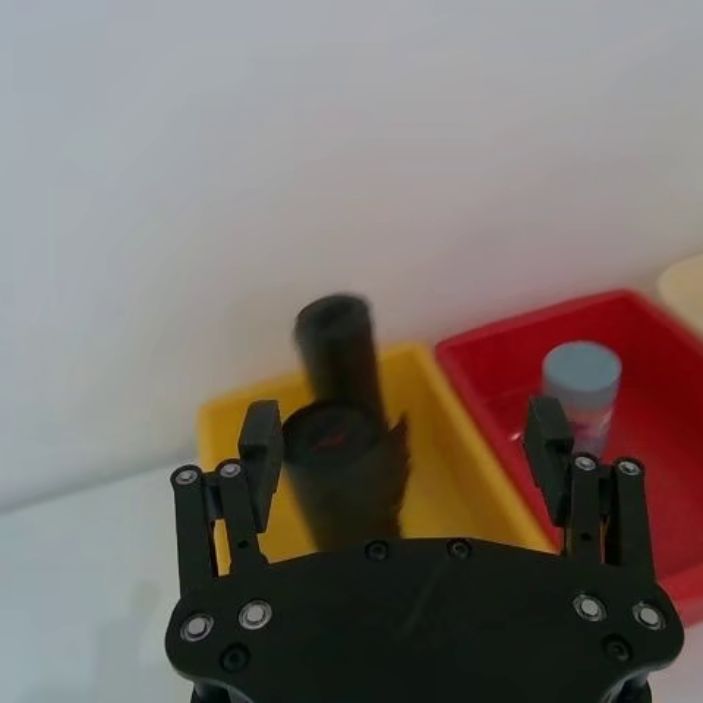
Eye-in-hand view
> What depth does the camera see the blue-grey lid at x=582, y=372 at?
15.3 in
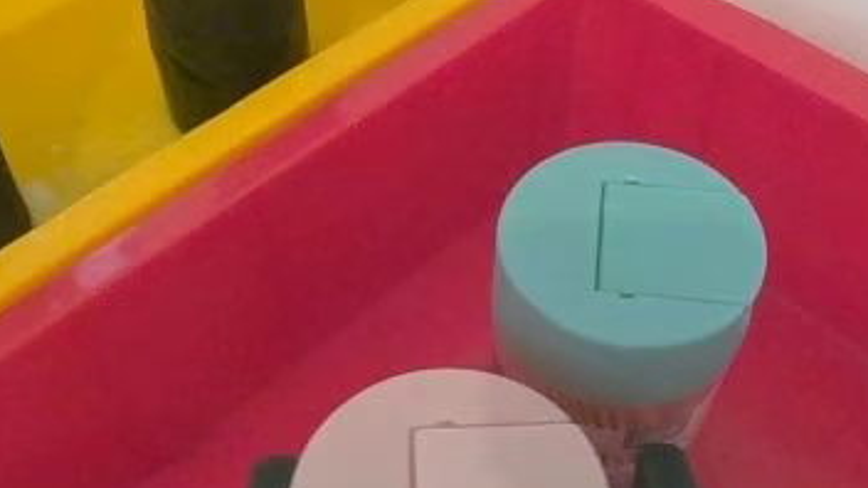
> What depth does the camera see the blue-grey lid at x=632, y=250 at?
6.6 in
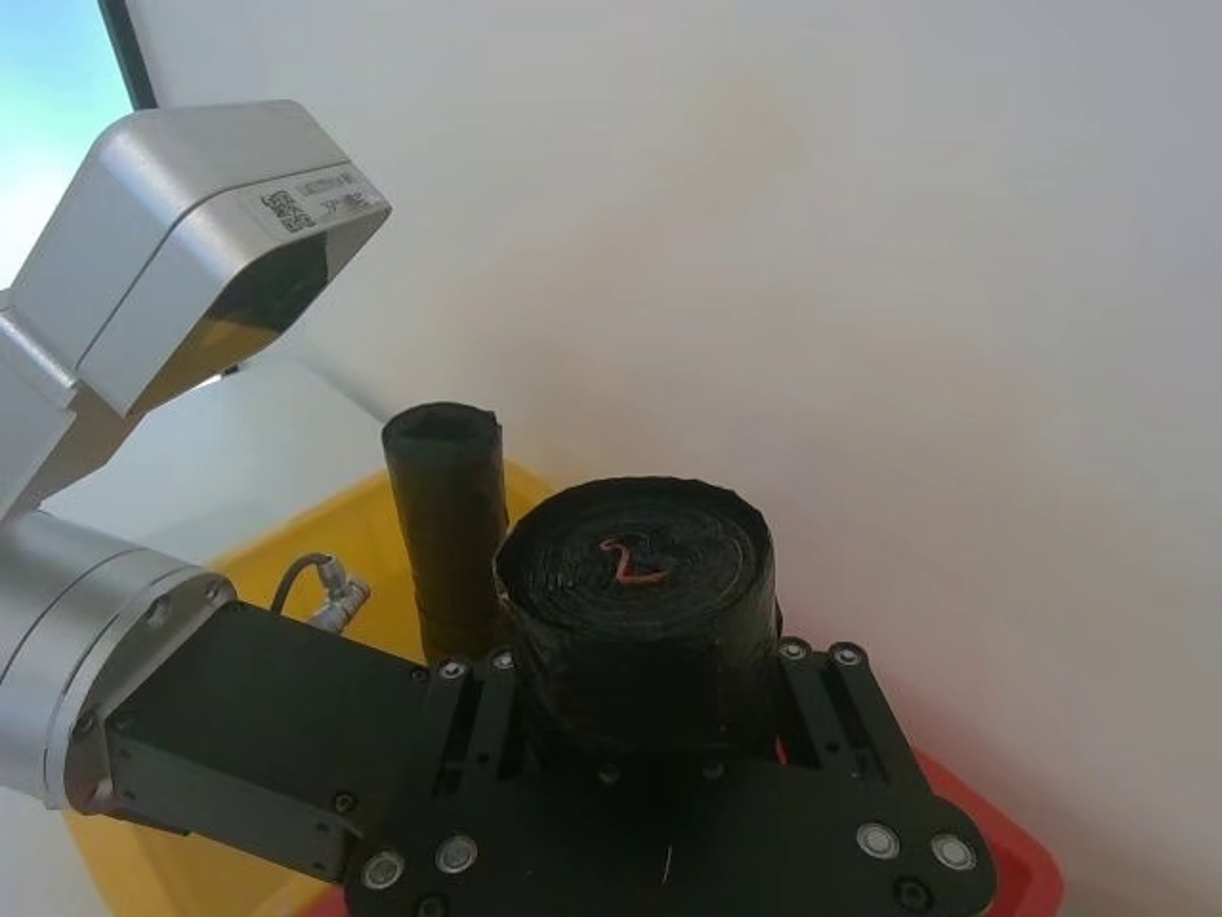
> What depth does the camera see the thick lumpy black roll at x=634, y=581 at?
5.0 in
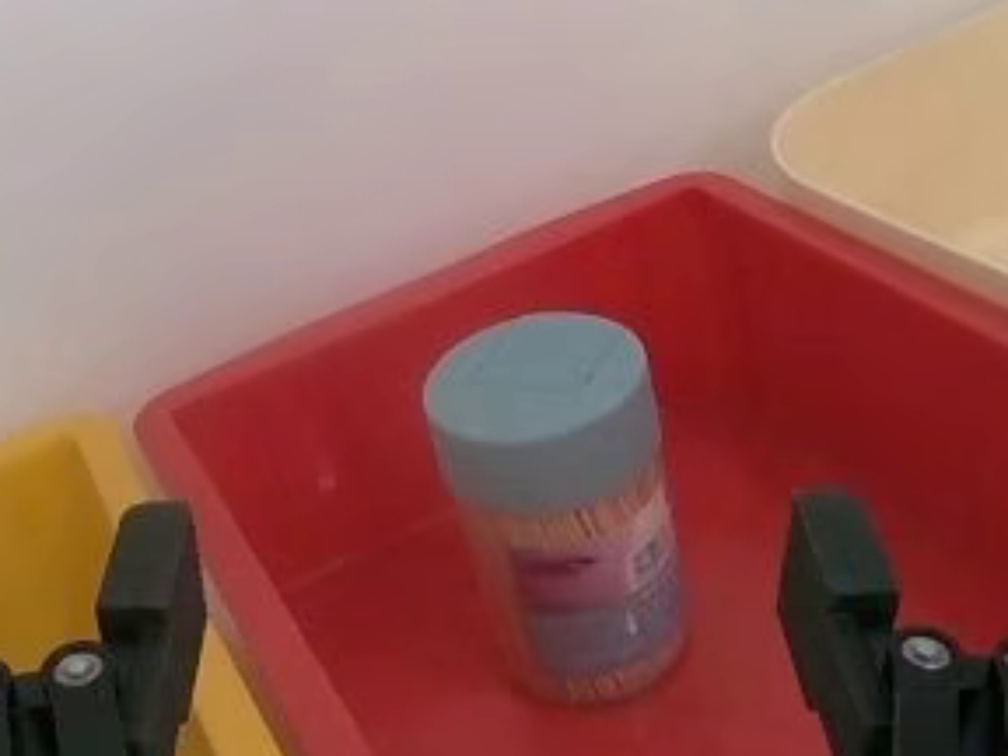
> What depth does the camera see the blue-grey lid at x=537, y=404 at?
11.7 in
